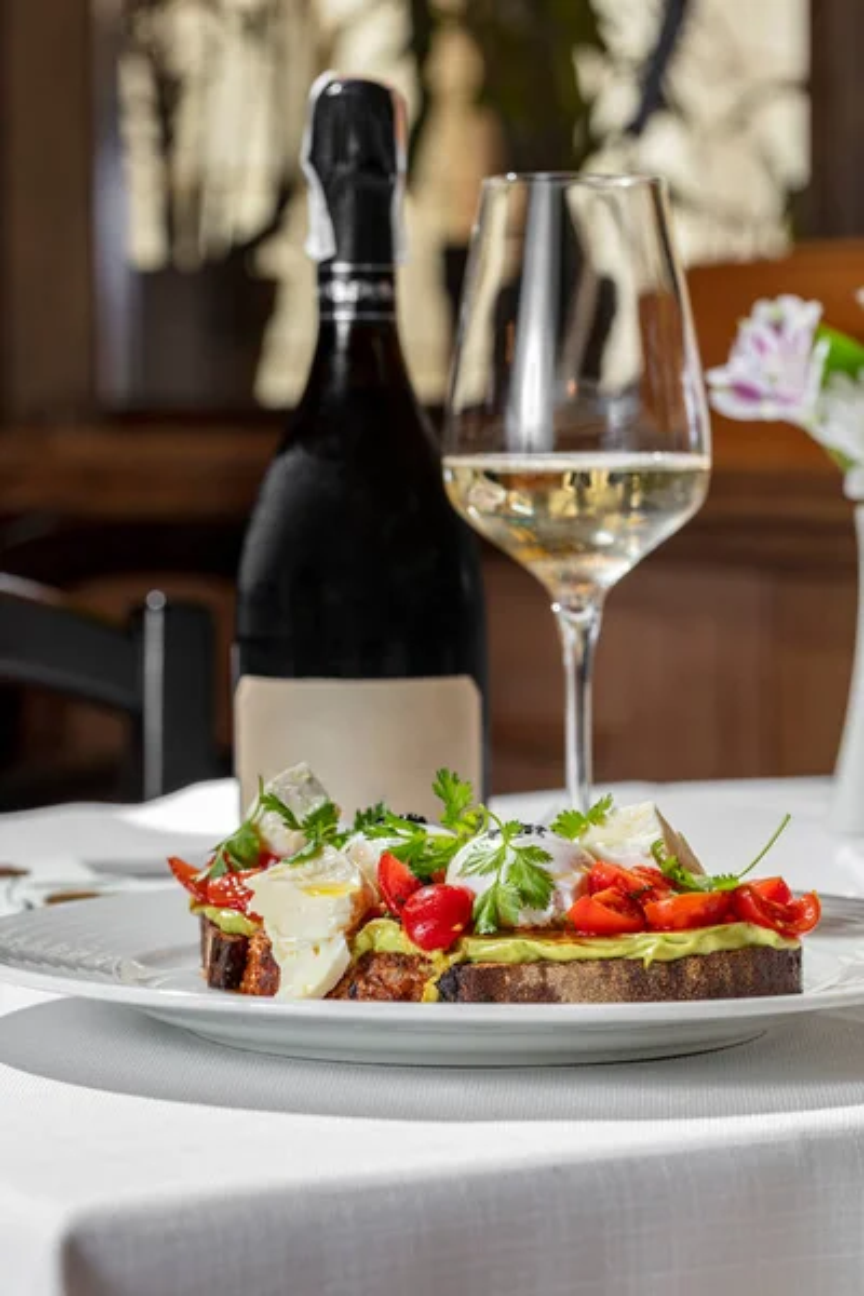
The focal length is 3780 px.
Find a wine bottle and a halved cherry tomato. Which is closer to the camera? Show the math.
Wine bottle: at (359, 515), depth: about 154.0 cm
Halved cherry tomato: at (690, 910), depth: about 101.6 cm
Comparison: 101.6 < 154.0
Answer: halved cherry tomato
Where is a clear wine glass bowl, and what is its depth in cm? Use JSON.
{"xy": [575, 398], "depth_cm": 136.0}
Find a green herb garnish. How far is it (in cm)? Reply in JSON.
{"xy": [700, 878], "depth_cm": 103.8}
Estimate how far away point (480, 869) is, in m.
1.017
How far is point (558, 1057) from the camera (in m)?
1.023
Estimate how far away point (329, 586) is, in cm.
152.2
